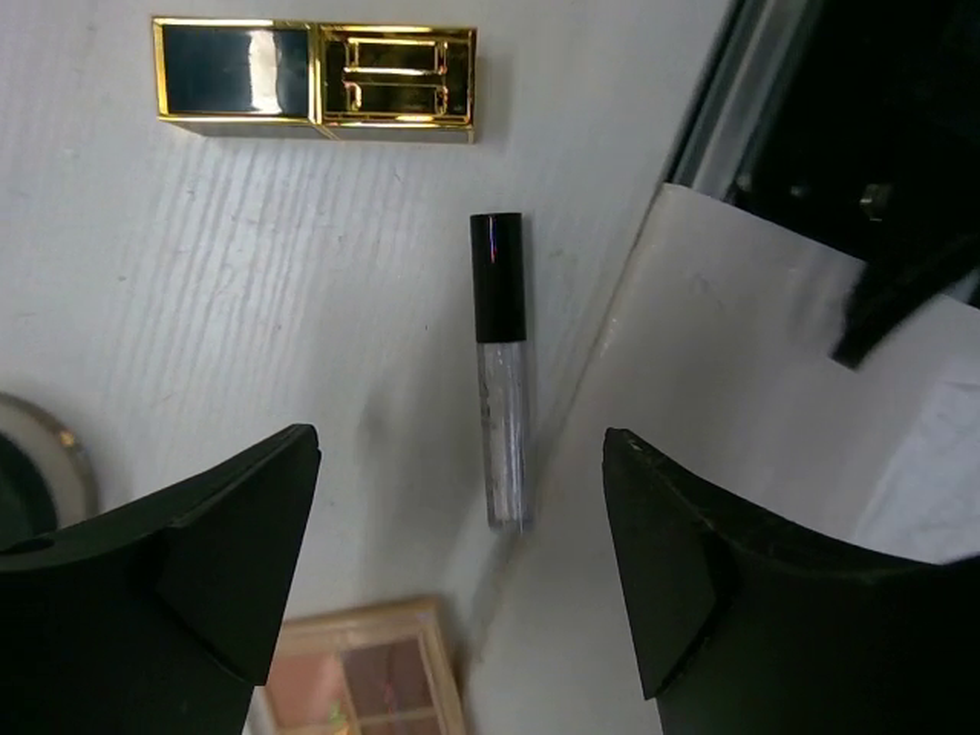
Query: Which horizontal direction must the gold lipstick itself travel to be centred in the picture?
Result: right
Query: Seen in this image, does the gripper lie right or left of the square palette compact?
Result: right
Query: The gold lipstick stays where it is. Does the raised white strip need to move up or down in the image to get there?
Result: up
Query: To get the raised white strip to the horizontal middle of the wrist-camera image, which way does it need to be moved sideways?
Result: left
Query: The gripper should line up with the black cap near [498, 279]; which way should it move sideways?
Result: right
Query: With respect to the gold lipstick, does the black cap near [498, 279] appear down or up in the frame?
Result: down
